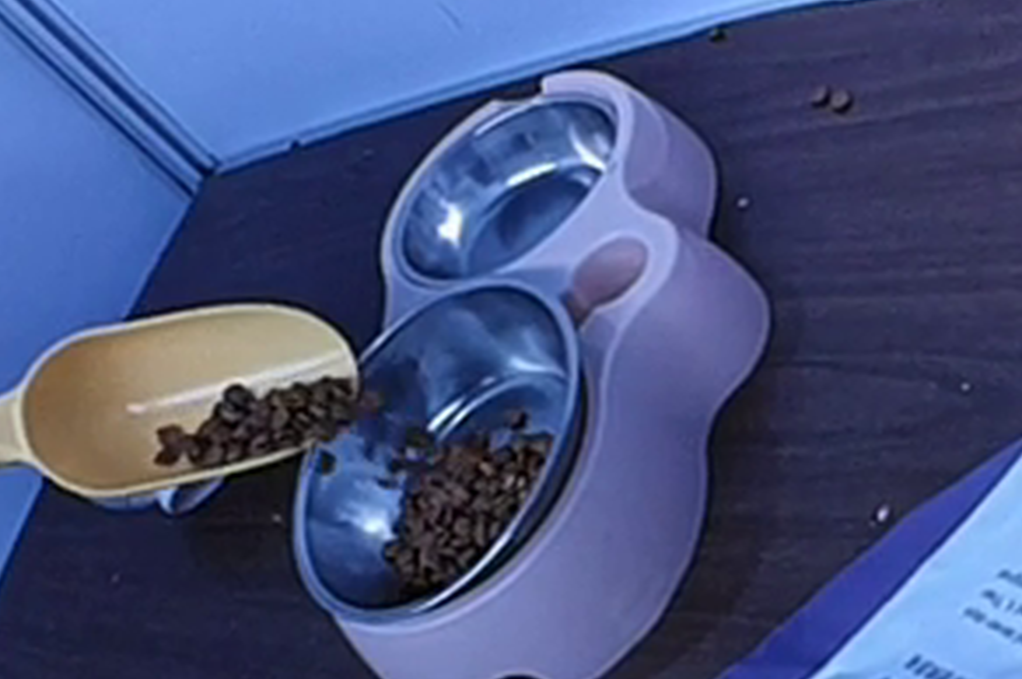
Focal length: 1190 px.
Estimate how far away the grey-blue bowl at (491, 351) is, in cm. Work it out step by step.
True size ≈ 13.7 cm
Edge pixels: (356, 618), (530, 290)
Apparent size = √((530 - 356)² + (618 - 290)²) = 371 px
Distance from the camera = focal length · true size / apparent size = 1190 · 13.7 / 371 = 43.9 cm
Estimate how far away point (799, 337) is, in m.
0.448
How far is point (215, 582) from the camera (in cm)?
55.4
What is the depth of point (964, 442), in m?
0.386
